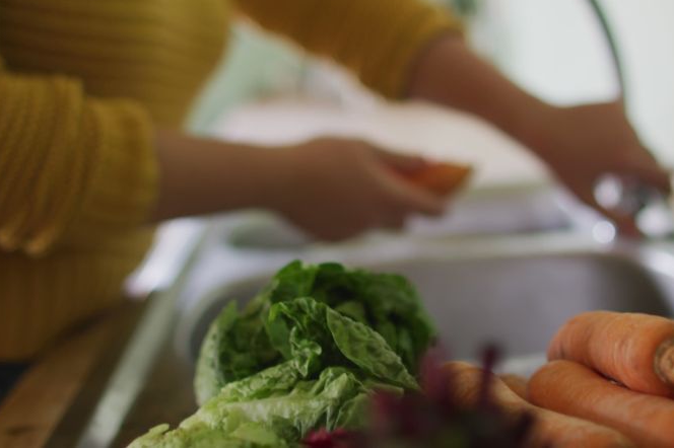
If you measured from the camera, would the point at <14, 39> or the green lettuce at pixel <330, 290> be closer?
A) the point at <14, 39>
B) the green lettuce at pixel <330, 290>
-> B) the green lettuce at pixel <330, 290>
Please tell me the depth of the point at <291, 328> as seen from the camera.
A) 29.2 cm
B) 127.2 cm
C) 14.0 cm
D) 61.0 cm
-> D) 61.0 cm
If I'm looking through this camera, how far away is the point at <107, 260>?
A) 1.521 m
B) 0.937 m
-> B) 0.937 m
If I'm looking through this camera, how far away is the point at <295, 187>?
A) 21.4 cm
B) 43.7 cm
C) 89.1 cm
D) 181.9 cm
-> C) 89.1 cm
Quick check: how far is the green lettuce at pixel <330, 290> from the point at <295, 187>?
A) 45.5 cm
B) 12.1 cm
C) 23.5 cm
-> C) 23.5 cm
